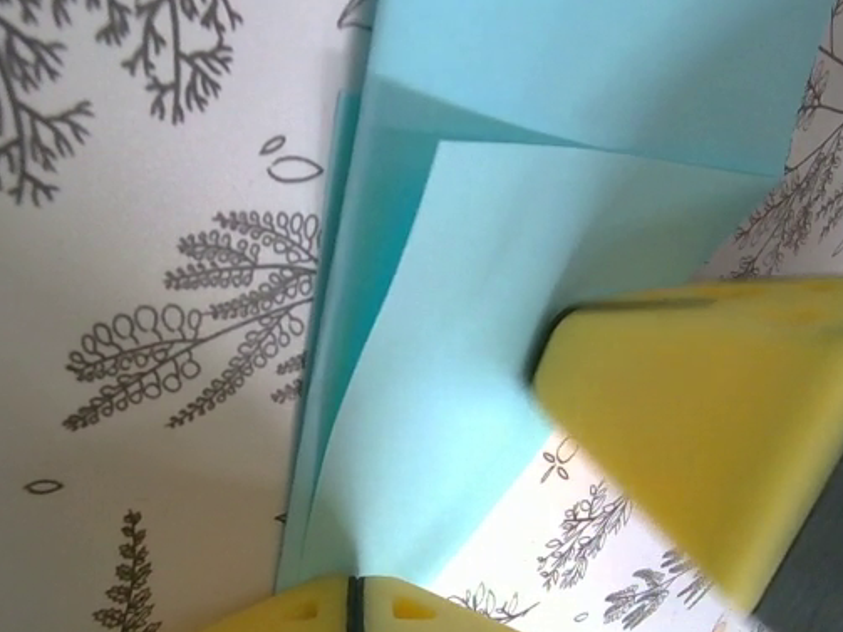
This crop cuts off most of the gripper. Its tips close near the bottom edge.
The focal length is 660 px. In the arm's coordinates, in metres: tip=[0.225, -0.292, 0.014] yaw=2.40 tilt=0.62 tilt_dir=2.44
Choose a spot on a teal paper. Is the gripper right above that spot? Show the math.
Teal paper: at (679, 66)
Going straight down, the gripper lands at: (345, 600)
Gap right in the image ≈ 0.057 m
Gap up in the image ≈ 0.070 m
Image right, in the arm's axes = (cos(yaw), sin(yaw)) = (cos(2.40), sin(2.40)) = (-0.737, 0.675)
Image up, in the arm's axes = (-sin(yaw), cos(yaw)) = (-0.675, -0.737)
Move = gap right · image right + gap up · image up = 0.057 · (-0.737, 0.675) + 0.070 · (-0.675, -0.737) = (-0.089, -0.013) m
New position = tip + move = (0.225, -0.292) + (-0.089, -0.013) = (0.136, -0.305) m
Distance to move = √((-0.089)² + (-0.013)²) = 0.090 m
Lined up (within 0.02 m)? 0.090 ≥ 0.02, so no
